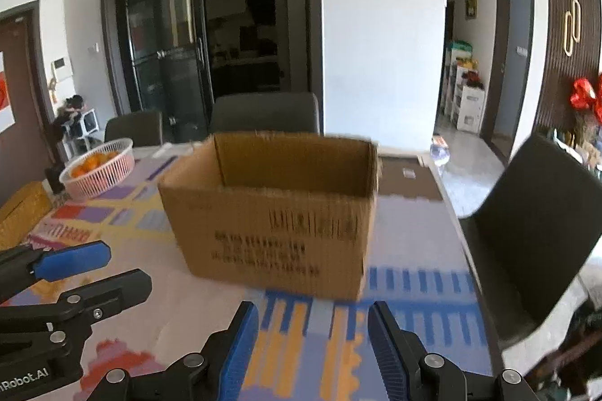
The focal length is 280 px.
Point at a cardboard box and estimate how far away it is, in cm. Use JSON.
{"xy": [268, 210], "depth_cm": 24.8}
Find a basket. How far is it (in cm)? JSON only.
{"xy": [88, 186], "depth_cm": 52.8}
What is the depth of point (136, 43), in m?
1.279
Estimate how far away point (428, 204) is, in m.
0.476
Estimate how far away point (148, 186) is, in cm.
57.0
